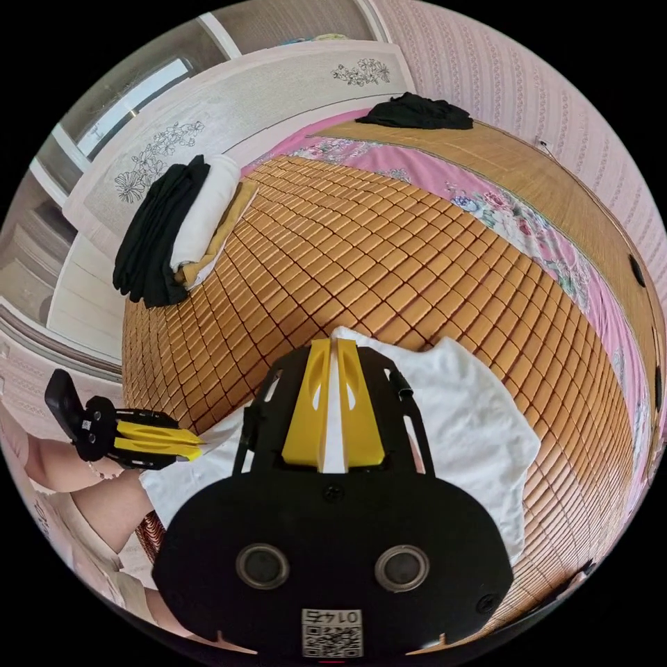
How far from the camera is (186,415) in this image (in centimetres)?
26.5

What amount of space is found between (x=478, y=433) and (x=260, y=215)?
0.591m

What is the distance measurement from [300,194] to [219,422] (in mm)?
512

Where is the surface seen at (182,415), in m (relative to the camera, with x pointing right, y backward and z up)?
(-0.276, -0.267, -0.136)

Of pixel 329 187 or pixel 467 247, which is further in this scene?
pixel 329 187

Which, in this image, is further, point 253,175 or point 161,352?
point 253,175

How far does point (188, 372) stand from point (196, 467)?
0.170m

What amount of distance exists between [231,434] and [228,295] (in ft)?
0.799

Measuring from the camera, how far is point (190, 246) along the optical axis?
307mm

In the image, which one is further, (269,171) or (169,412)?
(269,171)

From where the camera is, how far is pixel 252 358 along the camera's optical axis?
0.270 meters

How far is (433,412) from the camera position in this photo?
0.200 m

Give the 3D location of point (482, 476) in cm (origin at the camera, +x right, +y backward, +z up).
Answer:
(17.9, -15.8, -16.7)

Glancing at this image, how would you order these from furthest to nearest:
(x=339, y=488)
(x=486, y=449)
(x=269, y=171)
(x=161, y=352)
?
(x=269, y=171) > (x=161, y=352) > (x=486, y=449) > (x=339, y=488)

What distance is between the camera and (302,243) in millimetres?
327

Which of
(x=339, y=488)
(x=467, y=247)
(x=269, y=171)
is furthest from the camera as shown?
(x=269, y=171)

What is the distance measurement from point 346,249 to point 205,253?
0.318 meters

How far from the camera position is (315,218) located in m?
0.341

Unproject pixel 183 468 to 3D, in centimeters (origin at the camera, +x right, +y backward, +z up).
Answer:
(-27.4, -23.3, -23.2)

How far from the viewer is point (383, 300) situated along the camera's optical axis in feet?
0.840

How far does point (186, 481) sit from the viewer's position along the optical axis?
0.225m

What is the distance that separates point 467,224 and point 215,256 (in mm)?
518

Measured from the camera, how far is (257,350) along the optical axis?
0.272 meters
